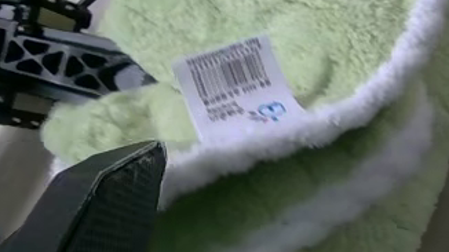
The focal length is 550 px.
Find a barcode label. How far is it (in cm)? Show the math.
Pixel: (230, 81)
Edge pixels: (189, 109), (284, 75)
Apparent span = sqrt((284 - 189)**2 + (109 - 75)**2) = 101 px
Physical span ~ 2.6 cm
Depth = focal length * physical span / apparent span = 550 * 2.6 / 101 = 14.2 cm
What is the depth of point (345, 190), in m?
0.12
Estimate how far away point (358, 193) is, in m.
0.12
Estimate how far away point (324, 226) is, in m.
0.13
